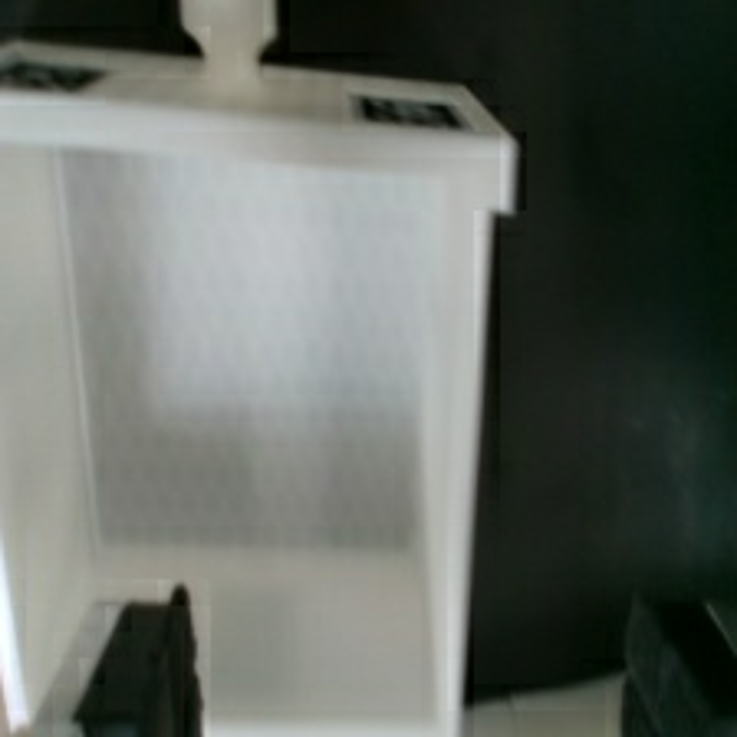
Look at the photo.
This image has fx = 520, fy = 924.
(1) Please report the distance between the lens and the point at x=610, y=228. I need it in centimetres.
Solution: 14.7 cm.
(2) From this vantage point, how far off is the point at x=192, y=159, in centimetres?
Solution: 13.6 cm.
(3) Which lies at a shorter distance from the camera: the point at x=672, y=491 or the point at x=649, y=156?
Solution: The point at x=649, y=156.
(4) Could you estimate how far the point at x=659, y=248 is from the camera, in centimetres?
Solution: 15.0 cm.
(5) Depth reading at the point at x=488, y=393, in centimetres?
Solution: 15.6 cm.
